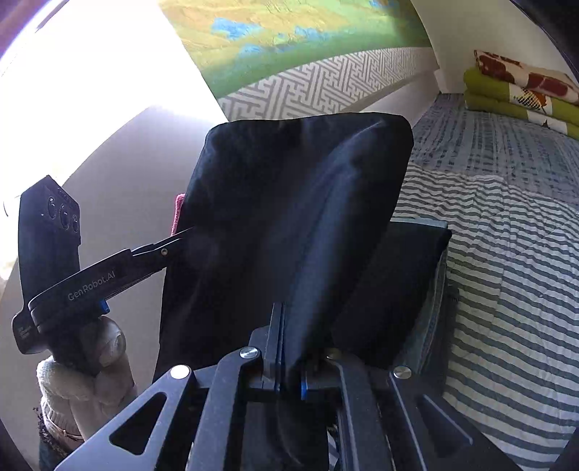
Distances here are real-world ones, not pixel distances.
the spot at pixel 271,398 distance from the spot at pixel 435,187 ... 58.7cm.
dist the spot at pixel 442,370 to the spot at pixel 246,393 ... 28.5cm.
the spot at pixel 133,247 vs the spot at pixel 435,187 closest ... The spot at pixel 133,247.
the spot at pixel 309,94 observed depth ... 42.6cm.
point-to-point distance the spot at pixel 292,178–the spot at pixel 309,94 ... 40.3cm.
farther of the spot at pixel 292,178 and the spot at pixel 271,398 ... The spot at pixel 292,178.
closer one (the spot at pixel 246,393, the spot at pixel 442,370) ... The spot at pixel 246,393.
